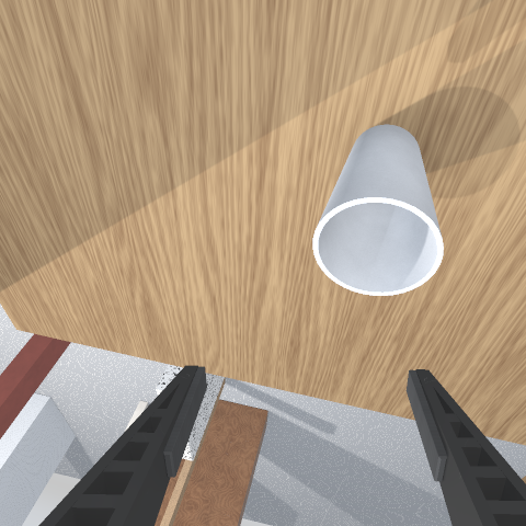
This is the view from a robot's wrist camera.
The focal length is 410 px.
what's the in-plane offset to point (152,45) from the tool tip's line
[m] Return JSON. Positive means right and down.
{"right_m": -0.101, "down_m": -0.111}
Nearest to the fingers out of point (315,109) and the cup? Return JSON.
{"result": "cup"}
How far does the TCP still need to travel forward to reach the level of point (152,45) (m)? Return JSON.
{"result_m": 0.194}
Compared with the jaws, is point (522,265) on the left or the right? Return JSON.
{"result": "right"}
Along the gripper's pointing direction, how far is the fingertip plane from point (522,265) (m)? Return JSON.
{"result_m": 0.201}
